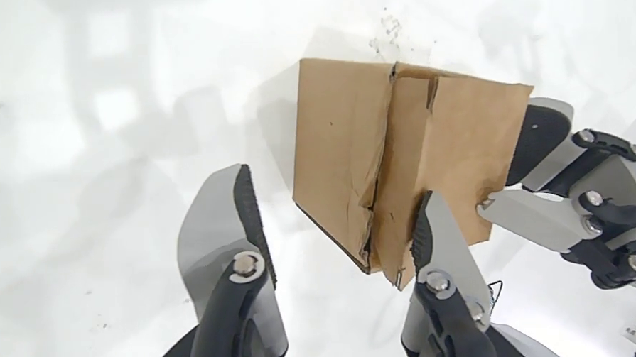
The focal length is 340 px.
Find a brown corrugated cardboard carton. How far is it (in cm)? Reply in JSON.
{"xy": [384, 134], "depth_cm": 12.9}
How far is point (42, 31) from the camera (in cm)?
11.7
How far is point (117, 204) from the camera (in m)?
0.159
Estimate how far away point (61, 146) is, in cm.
13.8
